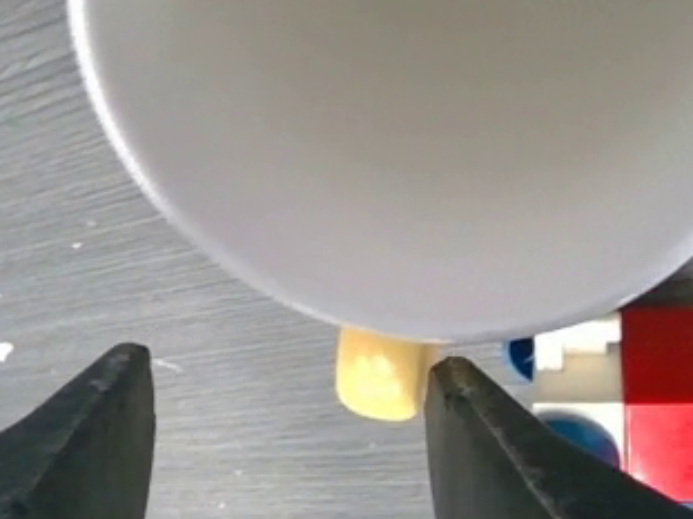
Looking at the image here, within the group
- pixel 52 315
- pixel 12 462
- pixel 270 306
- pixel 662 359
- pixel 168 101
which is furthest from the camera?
pixel 52 315

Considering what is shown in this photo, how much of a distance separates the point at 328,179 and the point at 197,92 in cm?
2.3

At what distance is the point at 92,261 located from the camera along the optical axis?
292 mm

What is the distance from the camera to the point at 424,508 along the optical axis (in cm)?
32.3

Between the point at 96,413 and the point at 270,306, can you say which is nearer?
the point at 96,413

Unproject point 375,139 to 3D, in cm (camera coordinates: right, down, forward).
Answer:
(0.4, -1.8, 14.6)

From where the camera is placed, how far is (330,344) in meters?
0.287

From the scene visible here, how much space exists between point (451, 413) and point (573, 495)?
0.120 ft

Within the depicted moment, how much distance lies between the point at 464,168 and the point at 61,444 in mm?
72

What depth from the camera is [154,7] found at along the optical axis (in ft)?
0.393

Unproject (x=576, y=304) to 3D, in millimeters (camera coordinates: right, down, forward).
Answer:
(28, 5, 118)

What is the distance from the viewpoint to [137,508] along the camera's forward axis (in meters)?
0.132

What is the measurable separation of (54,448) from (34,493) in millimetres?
13

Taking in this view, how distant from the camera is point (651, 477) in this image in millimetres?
219

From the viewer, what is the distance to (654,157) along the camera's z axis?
0.402ft

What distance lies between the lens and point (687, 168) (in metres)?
0.113

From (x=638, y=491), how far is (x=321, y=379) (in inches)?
8.18

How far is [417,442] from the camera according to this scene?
0.302 metres

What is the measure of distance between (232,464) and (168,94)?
233mm

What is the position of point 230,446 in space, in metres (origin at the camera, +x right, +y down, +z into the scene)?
(-0.040, 0.065, 0.331)

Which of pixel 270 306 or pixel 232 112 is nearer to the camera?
pixel 232 112

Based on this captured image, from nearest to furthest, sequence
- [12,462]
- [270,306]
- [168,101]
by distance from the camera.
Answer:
[12,462]
[168,101]
[270,306]

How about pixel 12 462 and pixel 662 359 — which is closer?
pixel 12 462
